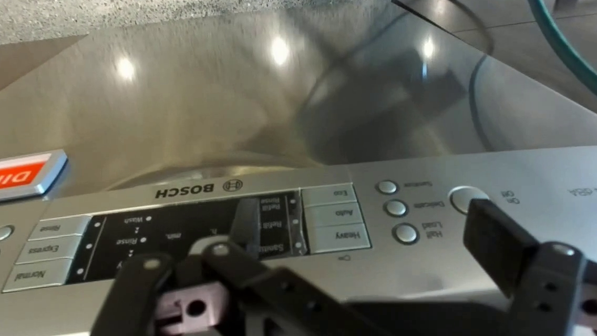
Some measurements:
<question>Any black display panel in view? Write 1 for yes and 0 for no.</question>
<answer>1</answer>
<question>For my depth test, please say which of the spot at pixel [61, 159] and the spot at pixel [316, 32] is the farther object.</question>
<answer>spot at pixel [316, 32]</answer>
